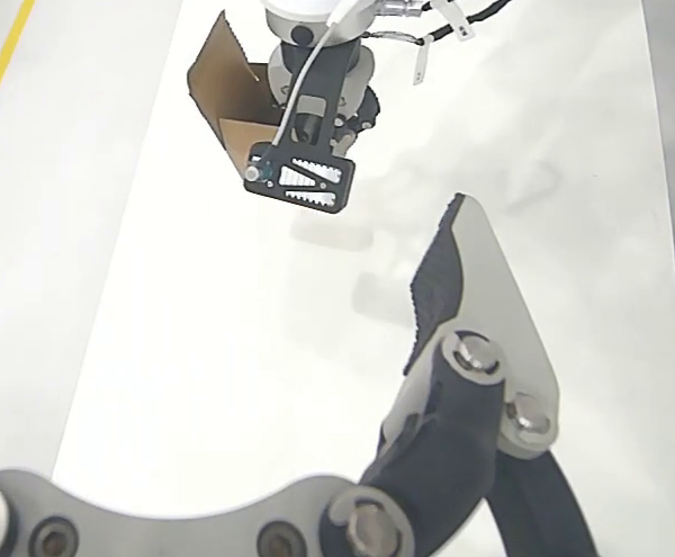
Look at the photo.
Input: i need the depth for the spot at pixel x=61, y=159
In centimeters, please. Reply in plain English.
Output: Along the camera's viewing axis, the spot at pixel x=61, y=159 is 170.2 centimeters out.
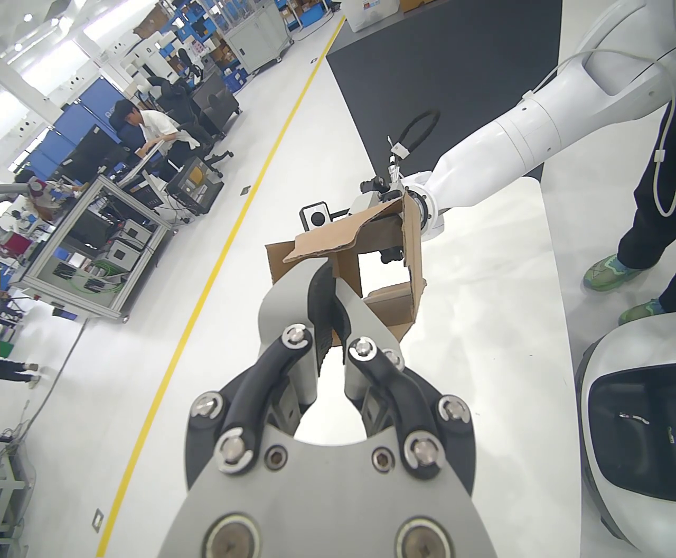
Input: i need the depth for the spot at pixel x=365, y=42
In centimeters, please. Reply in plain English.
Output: Along the camera's viewing axis, the spot at pixel x=365, y=42 is 82.3 centimeters out.
